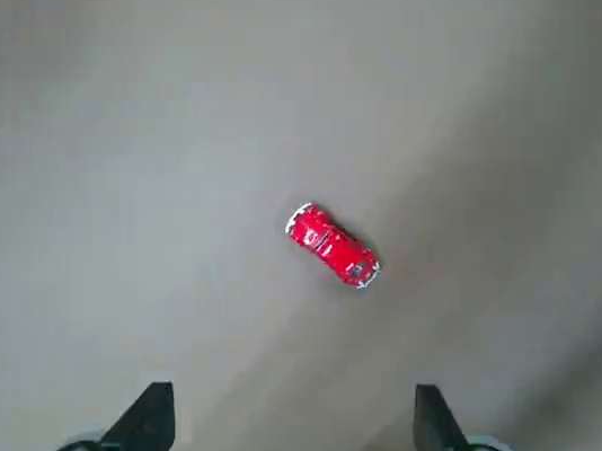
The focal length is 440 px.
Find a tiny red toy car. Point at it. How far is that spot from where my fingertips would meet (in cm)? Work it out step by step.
Where the fingertips would meet: at (296, 392), depth ≈ 15.6 cm
Tiny red toy car: at (311, 227), depth ≈ 48.5 cm
Ahead = object depth − fingertip depth = 48.5 − 15.6 = 32.9 cm
Right of the fingertips ≈ -0.1 cm
Down from the fingertips ≈ -7.7 cm
Straight-line distance = √(ahead² + right² + down²) = √(32.9² + (-0.1)² + (-7.7)²) = 33.8 cm
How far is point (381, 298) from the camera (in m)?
0.522
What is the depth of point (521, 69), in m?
0.476
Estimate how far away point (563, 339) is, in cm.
52.7
